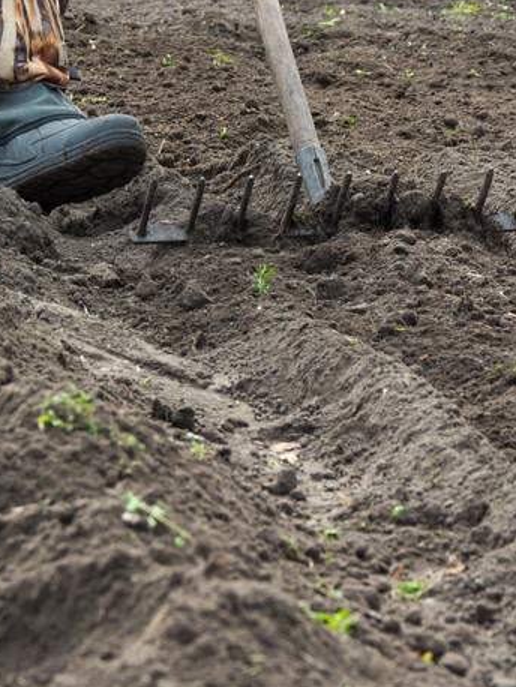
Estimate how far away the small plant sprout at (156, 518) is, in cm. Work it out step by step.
Opposite edges: (124, 506), (190, 537)
Real size: about 6.5 cm
Size in the image = sqrt((190 - 124)^2 + (537 - 506)^2) = 73 px
Focal length: about 3250 px
Depth = focal length * real size / size in the image = 3250 * 6.5 / 73 = 289.4 cm
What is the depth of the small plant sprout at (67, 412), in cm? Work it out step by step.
Opposite edges: (37, 419), (94, 419)
Real size: about 5.2 cm
Size in the image = 94 - 37 = 57 px
Depth = focal length * real size / size in the image = 3250 * 5.2 / 57 = 296.5 cm
